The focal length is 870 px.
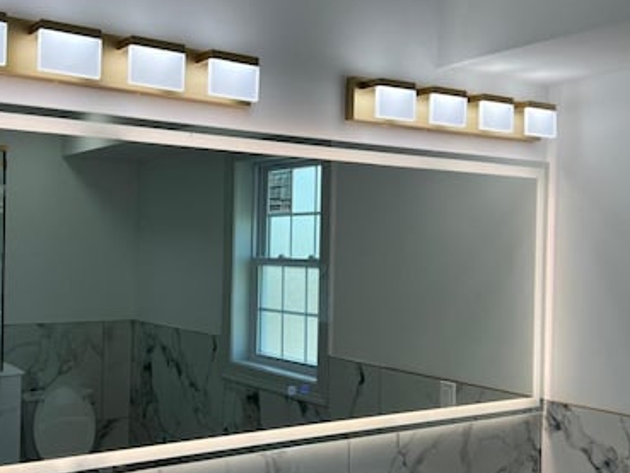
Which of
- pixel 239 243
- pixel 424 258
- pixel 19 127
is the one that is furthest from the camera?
pixel 424 258

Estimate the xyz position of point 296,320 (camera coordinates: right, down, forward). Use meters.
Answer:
(-0.05, 0.22, 2.29)

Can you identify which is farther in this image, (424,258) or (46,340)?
(424,258)

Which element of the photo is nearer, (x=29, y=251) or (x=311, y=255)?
(x=29, y=251)

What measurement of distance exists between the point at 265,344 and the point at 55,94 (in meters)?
0.80

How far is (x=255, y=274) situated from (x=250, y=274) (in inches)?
0.6

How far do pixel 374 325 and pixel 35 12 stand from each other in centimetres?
121

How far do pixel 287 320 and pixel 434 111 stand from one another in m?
0.76

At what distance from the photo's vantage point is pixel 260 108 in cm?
222

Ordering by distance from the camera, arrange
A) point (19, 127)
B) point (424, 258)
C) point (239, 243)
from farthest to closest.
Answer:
point (424, 258), point (239, 243), point (19, 127)

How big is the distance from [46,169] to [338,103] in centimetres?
86

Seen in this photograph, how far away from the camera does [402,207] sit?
2.50 m

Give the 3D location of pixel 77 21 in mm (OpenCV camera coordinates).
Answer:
(-527, -477, 1922)

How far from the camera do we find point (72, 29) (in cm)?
183

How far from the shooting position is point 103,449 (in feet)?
6.34

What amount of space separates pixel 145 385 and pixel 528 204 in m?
1.44

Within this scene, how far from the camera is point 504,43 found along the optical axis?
2405mm

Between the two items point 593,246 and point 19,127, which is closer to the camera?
point 19,127

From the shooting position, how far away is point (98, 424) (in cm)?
193

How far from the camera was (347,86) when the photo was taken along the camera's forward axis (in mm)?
2386

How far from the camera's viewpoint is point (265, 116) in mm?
2226

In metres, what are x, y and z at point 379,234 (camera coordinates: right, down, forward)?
(0.18, 0.00, 2.45)

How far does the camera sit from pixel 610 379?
267 cm
